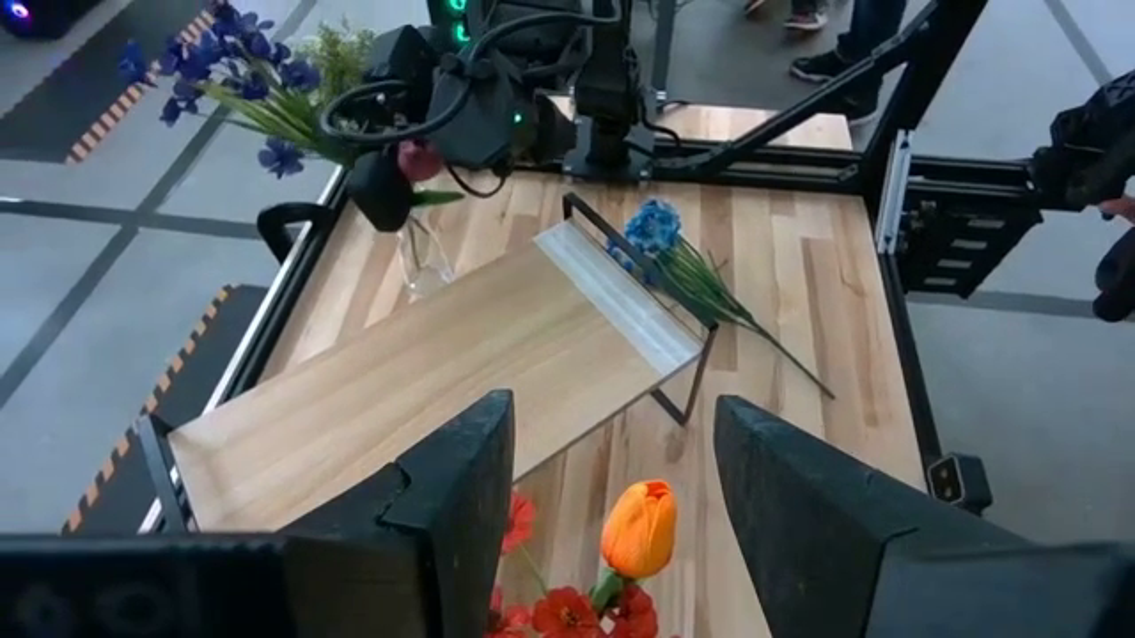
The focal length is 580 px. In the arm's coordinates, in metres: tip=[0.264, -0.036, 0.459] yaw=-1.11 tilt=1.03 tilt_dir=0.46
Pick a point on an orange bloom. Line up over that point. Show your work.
Orange bloom: pixel (641, 525)
Going straight down, the gripper lands: below the image
Gap right in the image ≈ 0.019 m
Gap up in the image ≈ 0.036 m
Image right, in the arm's axes = (cos(yaw), sin(yaw)) = (cos(-1.11), sin(-1.11)) = (0.445, -0.896)
Image up, in the arm's axes = (-sin(yaw), cos(yaw)) = (0.896, 0.445)
Move = gap right · image right + gap up · image up = 0.019 · (0.445, -0.896) + 0.036 · (0.896, 0.445) = (0.041, -0.001) m
New position = tip + move = (0.264, -0.036) + (0.041, -0.001) = (0.305, -0.037) m
Distance to move = √(0.041² + (-0.001)²) = 0.041 m
Already lined up (within 0.02 m)? 0.041 ≥ 0.02, so no
